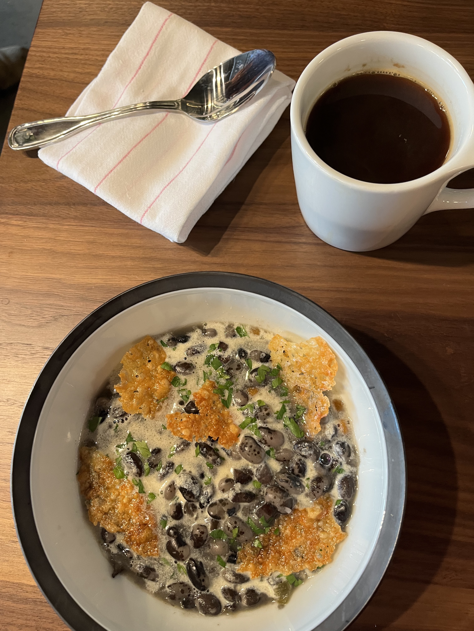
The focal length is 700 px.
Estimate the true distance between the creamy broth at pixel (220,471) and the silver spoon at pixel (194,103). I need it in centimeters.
about 22.5 cm
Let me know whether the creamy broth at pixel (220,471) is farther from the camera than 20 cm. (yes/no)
yes
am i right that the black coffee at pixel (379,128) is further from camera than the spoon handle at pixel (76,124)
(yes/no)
no
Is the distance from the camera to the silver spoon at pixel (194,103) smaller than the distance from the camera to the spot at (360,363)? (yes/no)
no
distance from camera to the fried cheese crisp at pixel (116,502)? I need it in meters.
about 0.380 m
